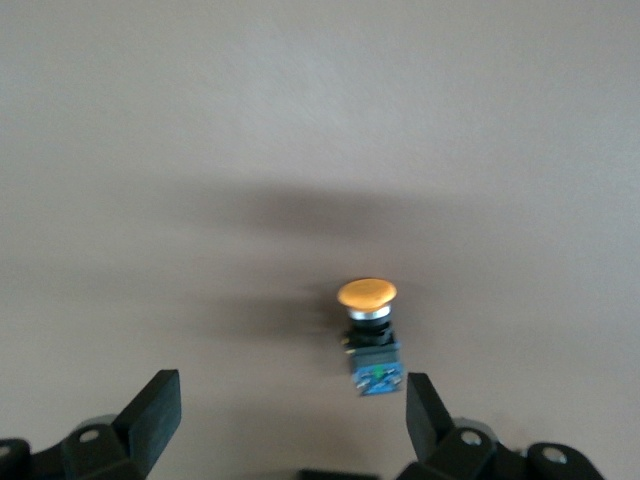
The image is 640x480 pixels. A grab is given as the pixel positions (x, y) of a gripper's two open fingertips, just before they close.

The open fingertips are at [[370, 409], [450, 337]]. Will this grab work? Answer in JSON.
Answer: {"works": false, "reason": "slips"}

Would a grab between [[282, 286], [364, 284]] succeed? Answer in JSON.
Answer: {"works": false, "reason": "finger_hits_object"}

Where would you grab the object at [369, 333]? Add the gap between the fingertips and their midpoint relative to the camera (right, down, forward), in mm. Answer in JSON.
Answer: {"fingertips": [[330, 335], [410, 330]], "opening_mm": 61, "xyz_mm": [36, 69, 293]}

